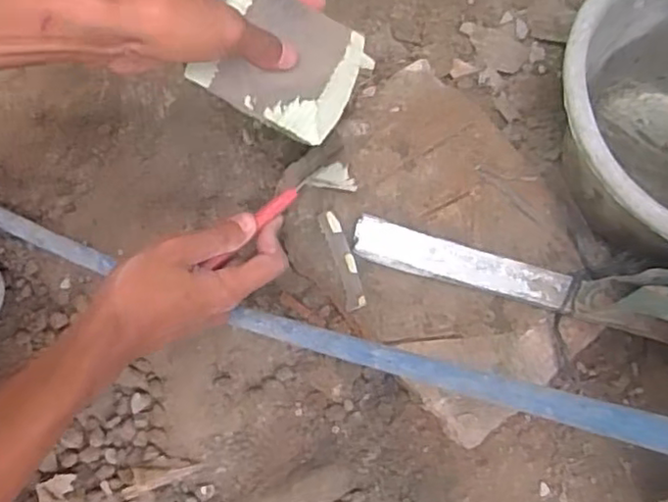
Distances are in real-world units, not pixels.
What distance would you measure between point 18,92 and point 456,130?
16.12 inches

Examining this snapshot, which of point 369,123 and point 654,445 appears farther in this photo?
point 369,123

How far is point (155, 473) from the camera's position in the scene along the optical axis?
57.0 centimetres

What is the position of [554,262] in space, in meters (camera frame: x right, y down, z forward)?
(0.185, 0.009, 0.554)

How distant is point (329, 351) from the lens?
481 mm

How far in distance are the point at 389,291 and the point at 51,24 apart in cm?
30.5

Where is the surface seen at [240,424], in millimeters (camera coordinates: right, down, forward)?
(-84, 155, 594)

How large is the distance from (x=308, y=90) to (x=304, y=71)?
13 millimetres

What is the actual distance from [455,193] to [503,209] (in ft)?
0.140

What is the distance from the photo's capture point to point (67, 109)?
0.624 meters

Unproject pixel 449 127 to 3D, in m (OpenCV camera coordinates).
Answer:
(0.098, -0.105, 0.564)

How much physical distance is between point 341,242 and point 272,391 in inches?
6.31

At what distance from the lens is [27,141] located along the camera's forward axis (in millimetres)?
628

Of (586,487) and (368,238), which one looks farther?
(586,487)

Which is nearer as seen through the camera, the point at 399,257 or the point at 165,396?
the point at 399,257

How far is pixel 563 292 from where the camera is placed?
1.736 ft

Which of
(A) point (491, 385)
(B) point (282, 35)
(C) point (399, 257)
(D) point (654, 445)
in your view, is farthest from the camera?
(C) point (399, 257)

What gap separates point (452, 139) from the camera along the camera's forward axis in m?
0.564

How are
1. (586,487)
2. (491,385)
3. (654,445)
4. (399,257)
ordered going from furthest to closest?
(586,487) → (399,257) → (491,385) → (654,445)

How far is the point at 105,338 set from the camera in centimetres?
41.8

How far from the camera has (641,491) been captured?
595 millimetres

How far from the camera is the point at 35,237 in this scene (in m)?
0.594

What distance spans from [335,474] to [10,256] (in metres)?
0.365
